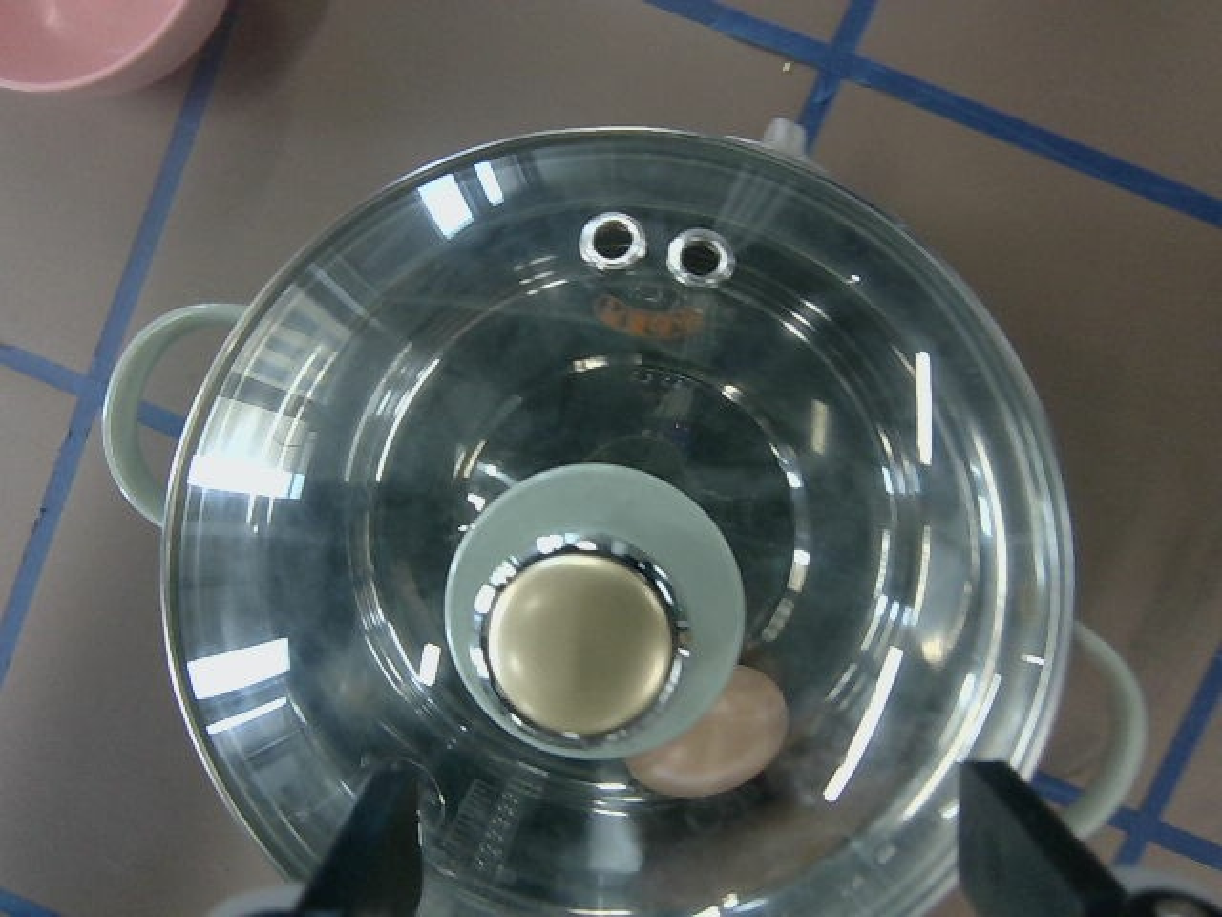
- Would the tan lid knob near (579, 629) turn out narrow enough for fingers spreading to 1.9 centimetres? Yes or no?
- No.
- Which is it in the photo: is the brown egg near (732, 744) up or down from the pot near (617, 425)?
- Down.
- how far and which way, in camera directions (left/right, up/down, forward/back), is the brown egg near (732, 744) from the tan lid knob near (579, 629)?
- 4.5 centimetres to the right, 6.3 centimetres down, 12.4 centimetres forward.
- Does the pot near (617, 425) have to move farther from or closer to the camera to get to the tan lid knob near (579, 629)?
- Closer.
